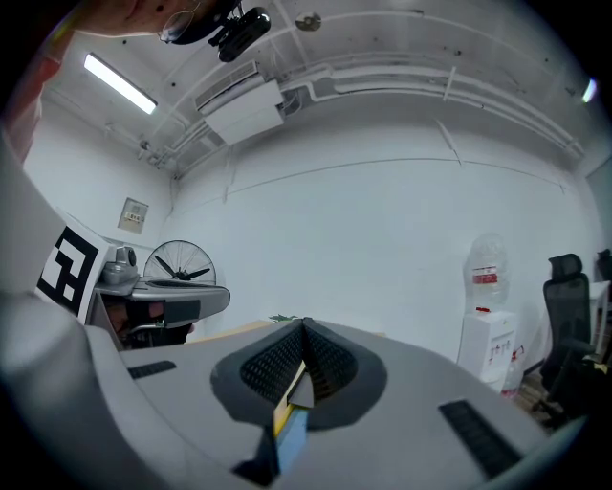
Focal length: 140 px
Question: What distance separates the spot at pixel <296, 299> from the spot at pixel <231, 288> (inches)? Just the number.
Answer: 26.9

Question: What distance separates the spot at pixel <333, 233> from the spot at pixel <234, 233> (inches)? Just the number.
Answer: 39.7

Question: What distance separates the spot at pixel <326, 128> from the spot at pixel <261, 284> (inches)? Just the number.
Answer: 70.6

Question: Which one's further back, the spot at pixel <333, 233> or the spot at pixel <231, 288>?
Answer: spot at pixel <231, 288>

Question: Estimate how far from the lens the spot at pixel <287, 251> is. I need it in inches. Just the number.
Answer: 46.2

